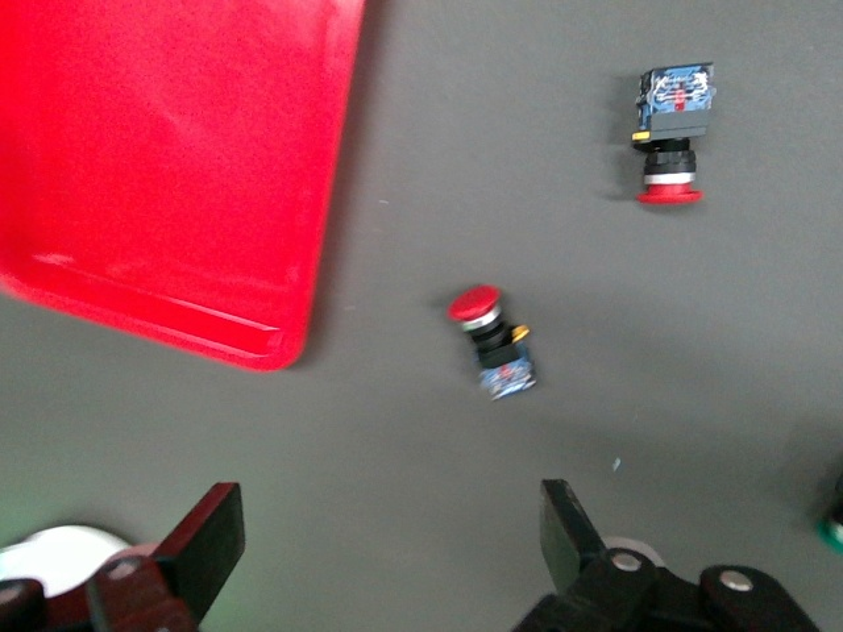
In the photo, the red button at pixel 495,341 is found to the right of the gripper.
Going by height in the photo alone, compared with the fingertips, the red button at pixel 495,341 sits higher.
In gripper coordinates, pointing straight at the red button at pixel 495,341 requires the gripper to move up.
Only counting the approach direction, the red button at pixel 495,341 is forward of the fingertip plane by 19.9 cm.
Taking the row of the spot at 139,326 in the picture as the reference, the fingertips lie below it.
